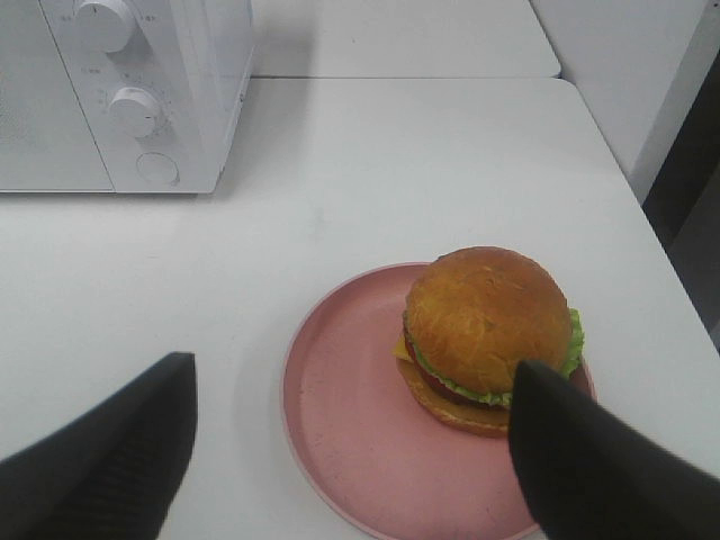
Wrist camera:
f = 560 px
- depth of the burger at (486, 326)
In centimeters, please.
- 32.0cm.
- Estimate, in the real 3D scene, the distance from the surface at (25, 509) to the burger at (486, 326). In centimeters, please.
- 28.0cm.
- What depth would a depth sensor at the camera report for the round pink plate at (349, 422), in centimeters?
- 37.0cm.
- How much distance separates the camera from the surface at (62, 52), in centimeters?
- 42.5cm.
